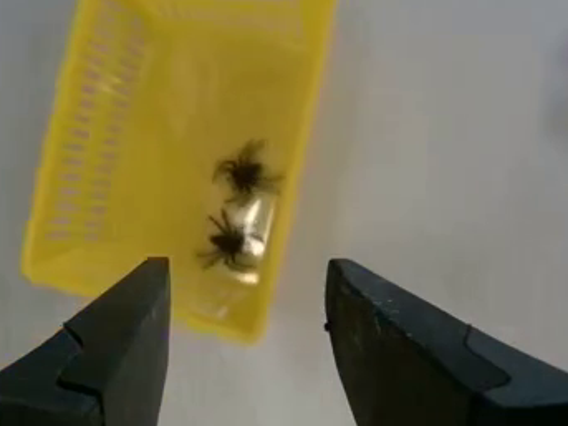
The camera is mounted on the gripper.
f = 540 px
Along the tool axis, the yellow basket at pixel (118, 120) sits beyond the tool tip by 17.8 cm.
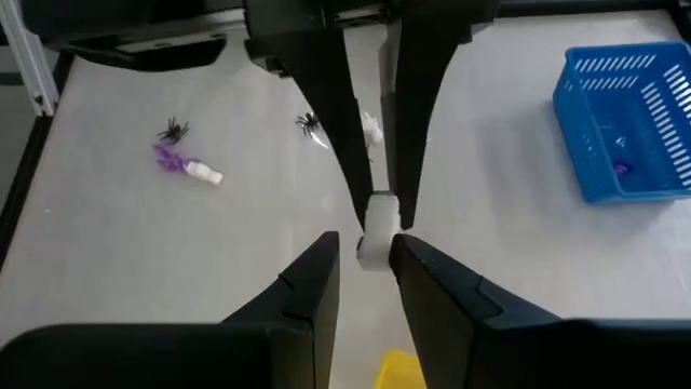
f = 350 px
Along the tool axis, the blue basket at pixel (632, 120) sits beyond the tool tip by 26.7 cm.
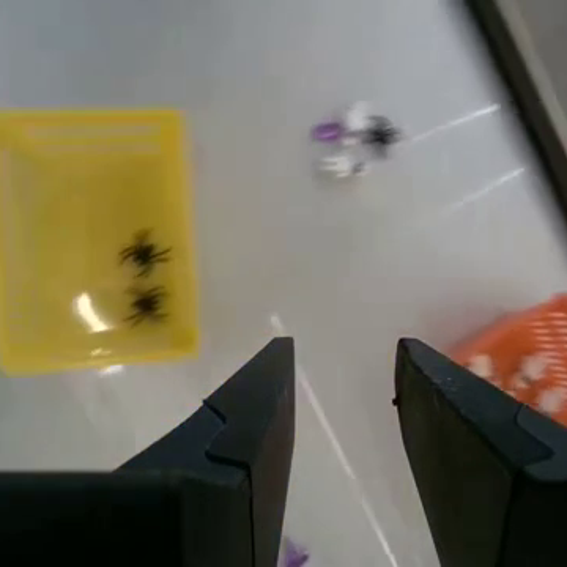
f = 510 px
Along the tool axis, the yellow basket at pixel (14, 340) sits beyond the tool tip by 17.1 cm.
